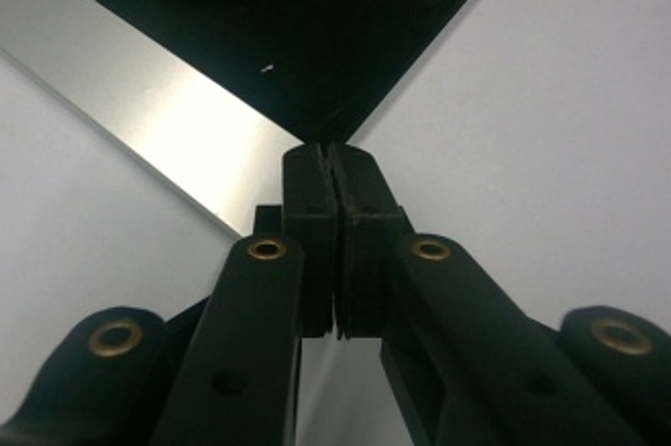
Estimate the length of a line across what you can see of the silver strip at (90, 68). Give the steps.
Physical span ≈ 2.9 cm
Endpoints: (67, 99), (125, 25)
Span in pixels = √((125 - 67)² + (99 - 25)²) = 94 px
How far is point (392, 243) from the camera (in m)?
0.079
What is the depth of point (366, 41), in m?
0.127
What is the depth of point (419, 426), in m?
0.068
